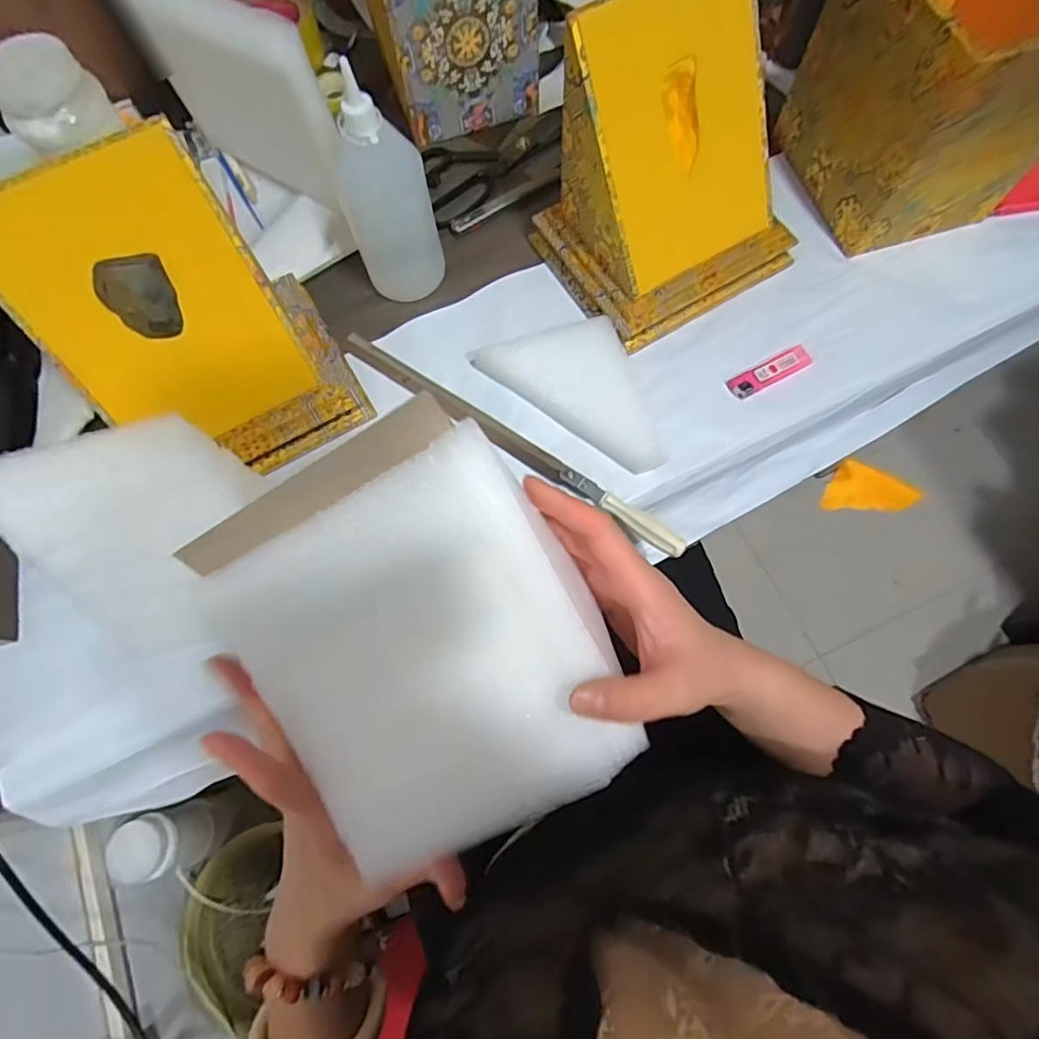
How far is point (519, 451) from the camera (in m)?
0.501
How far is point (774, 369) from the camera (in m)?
0.513
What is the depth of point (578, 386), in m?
0.495
